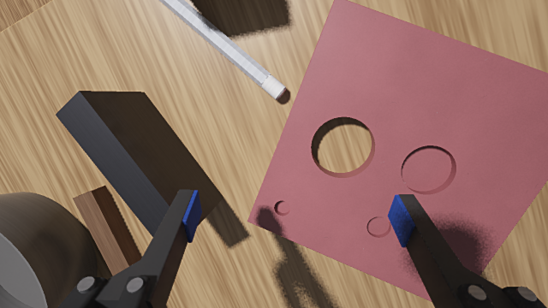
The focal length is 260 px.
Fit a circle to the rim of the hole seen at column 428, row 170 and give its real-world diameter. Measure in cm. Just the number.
3.1

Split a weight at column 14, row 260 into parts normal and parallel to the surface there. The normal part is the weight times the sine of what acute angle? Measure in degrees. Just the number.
90

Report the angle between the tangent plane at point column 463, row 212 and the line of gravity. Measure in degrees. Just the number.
90

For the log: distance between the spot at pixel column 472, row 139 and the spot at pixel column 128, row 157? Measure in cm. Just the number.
19.4

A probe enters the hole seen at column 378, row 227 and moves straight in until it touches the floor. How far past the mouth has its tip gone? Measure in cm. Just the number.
0.4

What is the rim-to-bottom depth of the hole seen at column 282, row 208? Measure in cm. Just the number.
0.5

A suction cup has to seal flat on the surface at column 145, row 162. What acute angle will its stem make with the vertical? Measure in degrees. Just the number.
90

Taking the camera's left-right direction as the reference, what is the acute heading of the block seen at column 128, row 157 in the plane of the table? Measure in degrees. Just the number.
54

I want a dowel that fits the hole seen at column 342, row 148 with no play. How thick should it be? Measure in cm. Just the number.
3.9

